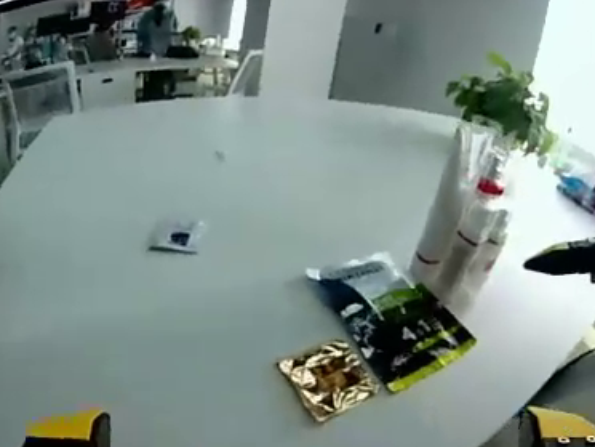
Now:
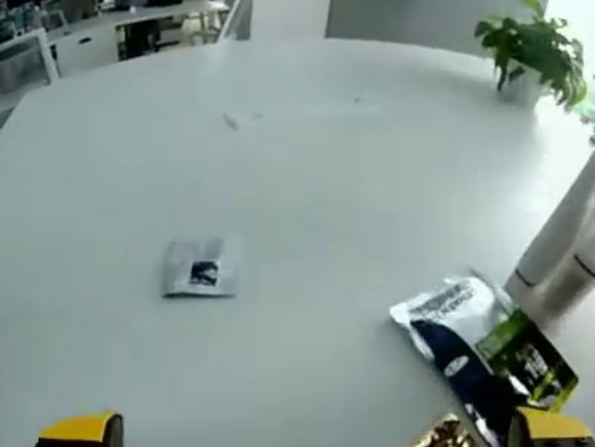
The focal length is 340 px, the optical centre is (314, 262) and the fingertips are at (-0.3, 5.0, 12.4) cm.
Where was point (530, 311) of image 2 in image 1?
[429, 285]
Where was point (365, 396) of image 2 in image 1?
[274, 318]
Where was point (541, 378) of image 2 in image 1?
[433, 332]
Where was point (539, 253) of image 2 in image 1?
[432, 235]
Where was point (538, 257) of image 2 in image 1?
[431, 238]
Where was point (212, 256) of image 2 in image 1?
[187, 229]
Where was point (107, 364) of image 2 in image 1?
[99, 285]
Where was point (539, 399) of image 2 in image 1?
[431, 348]
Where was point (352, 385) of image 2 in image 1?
[266, 310]
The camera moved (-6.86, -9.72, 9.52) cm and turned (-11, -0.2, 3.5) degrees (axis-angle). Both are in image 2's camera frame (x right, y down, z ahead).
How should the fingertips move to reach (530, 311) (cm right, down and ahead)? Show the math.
Same point in image 1: (429, 285)
Lens distortion: too large to triangulate
Depth by eye ≈ 26.5 cm
Right of the camera ≈ 19.9 cm
Down from the camera ≈ 4.5 cm
Offset = (right, down, depth) - fingertips = (19.9, 4.5, 26.5) - (-0.3, 5.0, 12.4) = (20.2, -0.5, 14.1) cm
Would the fingertips close on that exact spot? no
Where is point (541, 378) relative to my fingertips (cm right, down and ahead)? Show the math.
Same point in image 1: (433, 332)
Lens distortion: too large to triangulate
Depth by eye ≈ 22.7 cm
Right of the camera ≈ 19.1 cm
Down from the camera ≈ 9.8 cm
Offset = (right, down, depth) - fingertips = (19.1, 9.8, 22.7) - (-0.3, 5.0, 12.4) = (19.4, 4.8, 10.3) cm
Would the fingertips close on that exact spot? no
